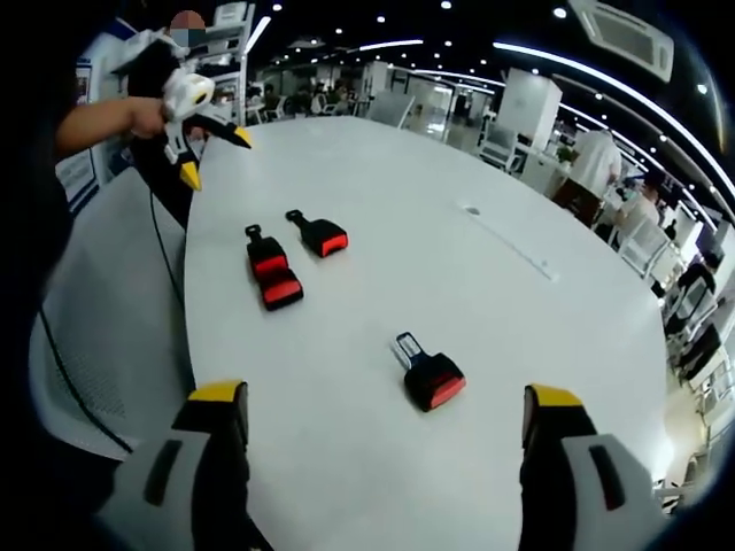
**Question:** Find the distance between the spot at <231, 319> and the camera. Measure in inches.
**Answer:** roughly 10.1 in

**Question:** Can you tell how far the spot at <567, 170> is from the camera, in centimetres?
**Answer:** roughly 187.6 cm

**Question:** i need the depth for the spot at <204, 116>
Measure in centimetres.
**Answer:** roughly 24.9 cm

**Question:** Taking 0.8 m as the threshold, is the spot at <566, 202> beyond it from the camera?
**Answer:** yes

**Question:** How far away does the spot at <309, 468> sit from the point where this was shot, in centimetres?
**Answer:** roughly 16.0 cm

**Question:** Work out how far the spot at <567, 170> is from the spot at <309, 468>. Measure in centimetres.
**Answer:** roughly 314.4 cm

